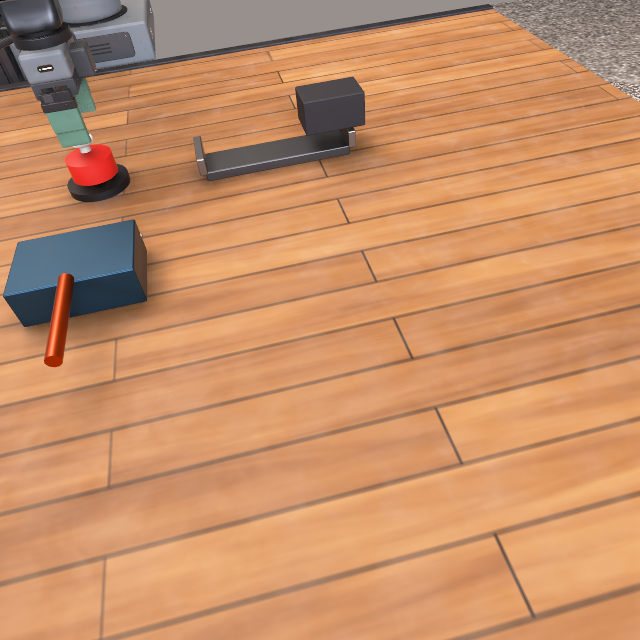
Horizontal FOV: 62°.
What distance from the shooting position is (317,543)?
413 millimetres

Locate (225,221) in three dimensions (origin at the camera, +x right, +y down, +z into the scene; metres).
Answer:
(-0.127, -0.133, 0.724)

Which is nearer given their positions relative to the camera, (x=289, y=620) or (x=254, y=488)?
(x=289, y=620)

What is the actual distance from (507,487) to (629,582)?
10.0 cm

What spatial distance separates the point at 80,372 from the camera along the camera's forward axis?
0.555 meters

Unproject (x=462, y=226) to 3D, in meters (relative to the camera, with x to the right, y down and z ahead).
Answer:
(0.179, -0.117, 0.675)

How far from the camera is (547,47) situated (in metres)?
1.047

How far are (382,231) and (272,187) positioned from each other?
0.192 metres

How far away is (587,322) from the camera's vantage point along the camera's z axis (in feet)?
1.796

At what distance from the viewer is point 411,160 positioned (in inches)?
31.29

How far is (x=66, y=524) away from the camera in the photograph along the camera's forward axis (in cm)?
44.1

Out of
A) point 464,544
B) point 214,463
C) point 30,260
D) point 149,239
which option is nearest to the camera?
point 464,544

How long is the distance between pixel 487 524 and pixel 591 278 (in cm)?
31.9

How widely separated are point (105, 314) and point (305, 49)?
2.649ft

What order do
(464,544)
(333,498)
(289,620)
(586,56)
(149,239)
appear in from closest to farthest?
(289,620), (464,544), (333,498), (149,239), (586,56)

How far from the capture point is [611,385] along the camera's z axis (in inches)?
19.37

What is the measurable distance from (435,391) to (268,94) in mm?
724

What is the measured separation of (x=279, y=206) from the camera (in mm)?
738

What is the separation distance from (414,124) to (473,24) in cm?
47.5

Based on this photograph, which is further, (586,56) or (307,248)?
(586,56)

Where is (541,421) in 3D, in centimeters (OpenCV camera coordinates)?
(19.5, 8.9, 47.2)

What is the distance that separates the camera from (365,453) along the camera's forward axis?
1.522 feet
